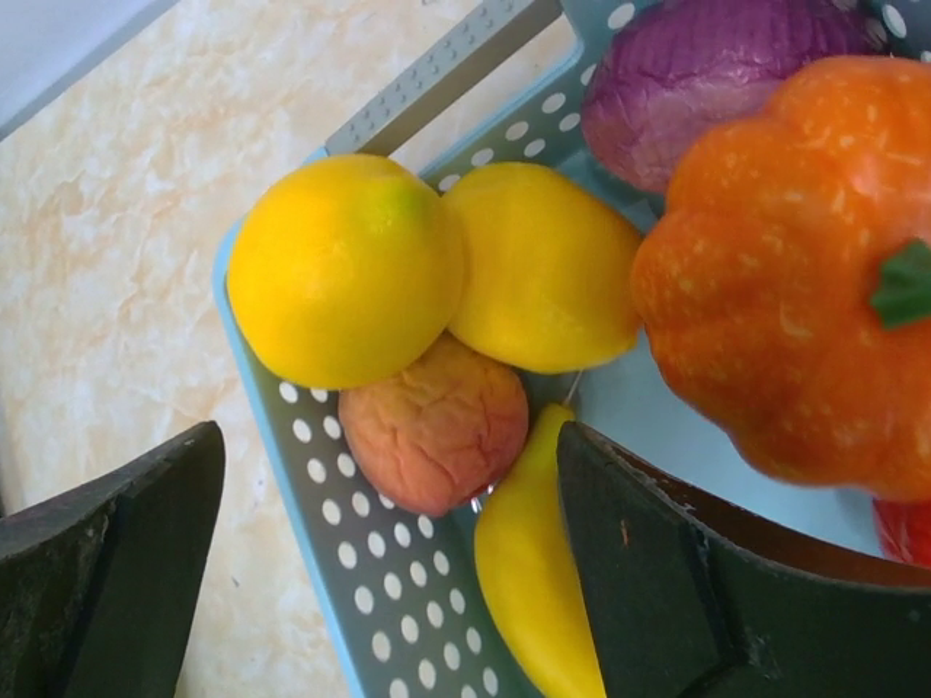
Q: Looking at the image, how far left or right of the fingertips is the orange pumpkin at 845,197?
A: Best guess: 8 centimetres to the right.
Q: Please find the distance between the basket at 387,559 and the gripper's fingertips.
A: Something like 8 centimetres.
Q: how far forward must the claw go to be level with the lemon at 345,268
A: 4 centimetres.
Q: gripper to the lemon at 345,268: go left or go right?
A: Should be left.
